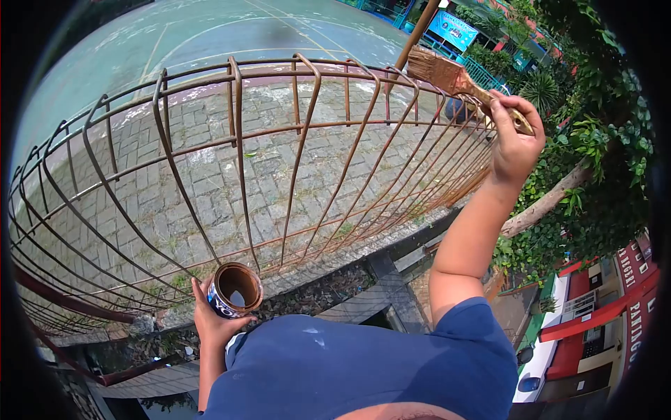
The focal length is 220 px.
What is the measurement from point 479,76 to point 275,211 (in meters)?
8.91

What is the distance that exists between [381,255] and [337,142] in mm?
970

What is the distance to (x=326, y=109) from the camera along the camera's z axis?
1860mm

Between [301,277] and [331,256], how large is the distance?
210 mm

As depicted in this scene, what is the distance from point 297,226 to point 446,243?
997mm

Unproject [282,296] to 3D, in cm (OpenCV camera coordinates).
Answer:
(-37.1, 56.5, 136.9)

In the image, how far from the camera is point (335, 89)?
2050mm

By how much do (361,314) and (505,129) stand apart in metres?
1.51

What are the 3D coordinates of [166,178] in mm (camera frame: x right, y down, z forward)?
(-1089, -230, 1046)

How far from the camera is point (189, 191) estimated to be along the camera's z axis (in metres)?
1.09

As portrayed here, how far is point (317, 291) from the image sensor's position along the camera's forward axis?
1495mm

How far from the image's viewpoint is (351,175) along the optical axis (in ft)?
5.15

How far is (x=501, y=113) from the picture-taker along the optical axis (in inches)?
6.71

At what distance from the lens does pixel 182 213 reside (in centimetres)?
101.2

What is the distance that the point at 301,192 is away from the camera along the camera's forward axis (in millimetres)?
1353

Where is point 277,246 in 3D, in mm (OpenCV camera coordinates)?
(-327, 175, 1144)

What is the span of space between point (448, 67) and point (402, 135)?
1.99 metres

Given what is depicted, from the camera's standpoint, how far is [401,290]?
1.62 m
